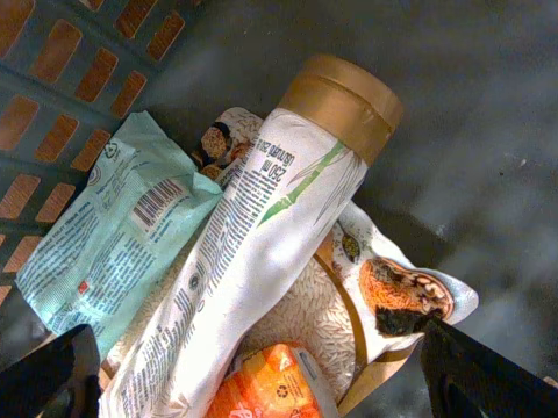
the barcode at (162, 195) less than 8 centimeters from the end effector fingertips No
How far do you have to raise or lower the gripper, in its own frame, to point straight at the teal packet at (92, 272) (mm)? Down: 35 millimeters
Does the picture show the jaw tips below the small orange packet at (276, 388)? No
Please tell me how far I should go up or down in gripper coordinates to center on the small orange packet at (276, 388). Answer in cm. Down: 5.9 centimeters
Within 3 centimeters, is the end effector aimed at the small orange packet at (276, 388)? No
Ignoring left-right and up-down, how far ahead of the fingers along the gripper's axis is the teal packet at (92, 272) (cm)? 7.9 centimeters
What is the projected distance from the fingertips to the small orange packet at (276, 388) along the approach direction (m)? 0.033 meters
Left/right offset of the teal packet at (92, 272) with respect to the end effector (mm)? Left: 82 millimeters
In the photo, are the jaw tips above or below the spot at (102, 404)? Above
